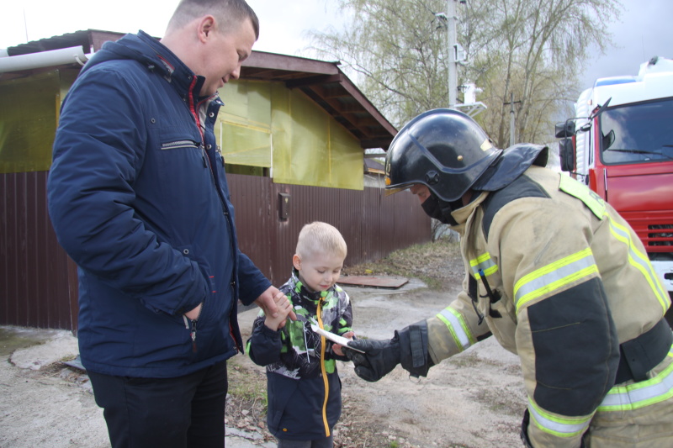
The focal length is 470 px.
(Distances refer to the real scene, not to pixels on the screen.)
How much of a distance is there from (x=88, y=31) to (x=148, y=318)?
4112mm

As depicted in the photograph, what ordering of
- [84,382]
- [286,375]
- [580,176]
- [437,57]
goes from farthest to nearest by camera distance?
[437,57]
[580,176]
[84,382]
[286,375]

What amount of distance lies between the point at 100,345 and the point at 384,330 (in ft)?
17.0

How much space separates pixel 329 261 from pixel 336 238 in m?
0.15

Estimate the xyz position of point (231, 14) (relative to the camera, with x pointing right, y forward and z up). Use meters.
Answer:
(-0.41, 1.82, 0.82)

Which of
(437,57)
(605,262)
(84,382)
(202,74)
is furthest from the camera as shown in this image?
(437,57)

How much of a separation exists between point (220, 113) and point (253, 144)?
90cm

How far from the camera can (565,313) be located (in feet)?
4.43

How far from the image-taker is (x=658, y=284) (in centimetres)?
163

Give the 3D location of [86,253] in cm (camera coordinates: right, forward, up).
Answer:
(-74, 138, -9)

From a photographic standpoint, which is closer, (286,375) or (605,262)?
(605,262)

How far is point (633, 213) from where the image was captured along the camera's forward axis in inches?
235

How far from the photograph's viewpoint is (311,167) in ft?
32.6

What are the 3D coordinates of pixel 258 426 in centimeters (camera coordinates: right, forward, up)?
(-57, 340, -148)

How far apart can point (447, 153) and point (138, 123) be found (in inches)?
45.6

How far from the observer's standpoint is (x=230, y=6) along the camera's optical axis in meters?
1.83

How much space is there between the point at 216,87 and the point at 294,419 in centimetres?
168

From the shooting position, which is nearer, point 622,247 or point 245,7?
point 622,247

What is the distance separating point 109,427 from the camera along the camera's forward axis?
1605 mm

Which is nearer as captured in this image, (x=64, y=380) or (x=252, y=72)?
(x=64, y=380)

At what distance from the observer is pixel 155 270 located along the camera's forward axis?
1448mm

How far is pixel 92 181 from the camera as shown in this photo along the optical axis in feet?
4.47

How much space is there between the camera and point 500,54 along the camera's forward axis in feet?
72.1
